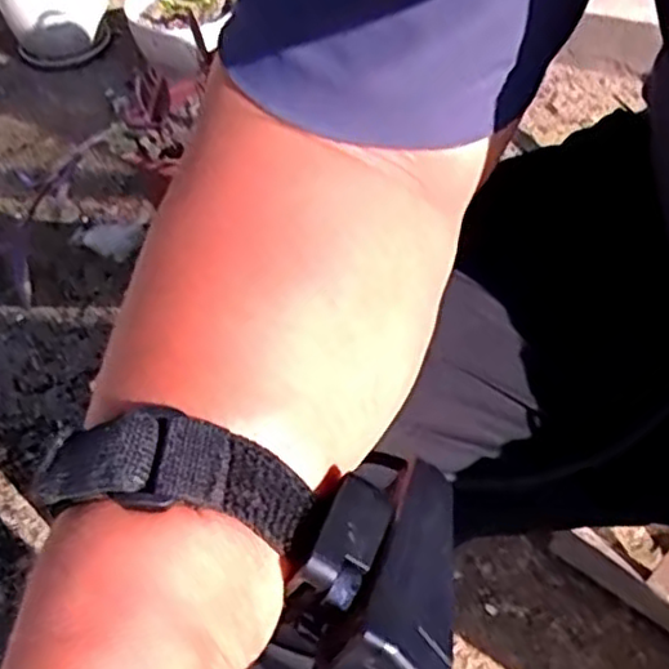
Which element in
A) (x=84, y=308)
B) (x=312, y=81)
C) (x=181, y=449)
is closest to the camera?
(x=181, y=449)

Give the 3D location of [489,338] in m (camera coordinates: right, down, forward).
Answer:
(0.059, 0.002, 0.318)

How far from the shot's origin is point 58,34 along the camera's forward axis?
113.7cm

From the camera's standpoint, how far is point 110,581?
17.4 cm

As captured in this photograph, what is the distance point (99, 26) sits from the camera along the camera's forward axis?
117.0 cm

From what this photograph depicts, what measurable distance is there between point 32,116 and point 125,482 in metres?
1.076

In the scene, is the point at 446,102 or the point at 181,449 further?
the point at 446,102

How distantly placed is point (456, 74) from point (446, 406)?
5.33 inches

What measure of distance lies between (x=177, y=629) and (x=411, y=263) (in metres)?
0.133

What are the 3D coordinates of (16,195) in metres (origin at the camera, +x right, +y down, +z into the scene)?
(-0.423, -0.183, 1.049)

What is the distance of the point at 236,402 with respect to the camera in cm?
20.6

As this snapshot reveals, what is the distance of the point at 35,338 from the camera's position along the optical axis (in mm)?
903

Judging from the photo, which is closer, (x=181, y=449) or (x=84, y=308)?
(x=181, y=449)

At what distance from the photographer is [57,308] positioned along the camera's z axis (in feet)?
3.053

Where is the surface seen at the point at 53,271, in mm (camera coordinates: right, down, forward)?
(-335, -74, 940)

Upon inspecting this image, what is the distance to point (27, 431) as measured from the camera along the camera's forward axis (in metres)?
0.840

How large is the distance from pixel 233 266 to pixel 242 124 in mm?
49

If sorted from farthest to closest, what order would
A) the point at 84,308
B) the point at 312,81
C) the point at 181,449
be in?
1. the point at 84,308
2. the point at 312,81
3. the point at 181,449

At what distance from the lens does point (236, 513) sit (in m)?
0.195

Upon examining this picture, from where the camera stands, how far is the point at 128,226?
98.8 centimetres

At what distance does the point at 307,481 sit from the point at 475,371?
0.122 meters

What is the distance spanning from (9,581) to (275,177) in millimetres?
623
